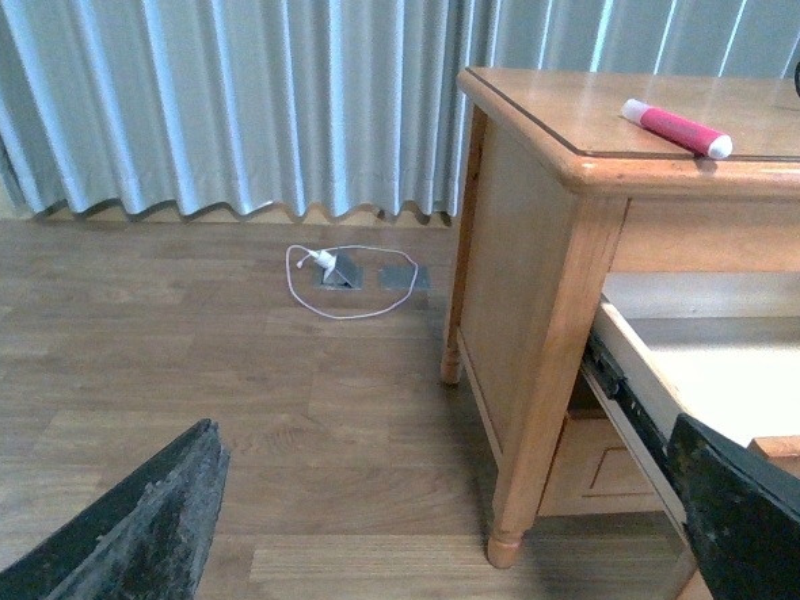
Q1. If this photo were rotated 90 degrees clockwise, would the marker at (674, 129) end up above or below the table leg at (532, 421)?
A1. below

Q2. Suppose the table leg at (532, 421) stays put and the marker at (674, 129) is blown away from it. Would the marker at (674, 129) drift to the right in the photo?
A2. yes

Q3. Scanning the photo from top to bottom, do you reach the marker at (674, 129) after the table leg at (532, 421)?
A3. no

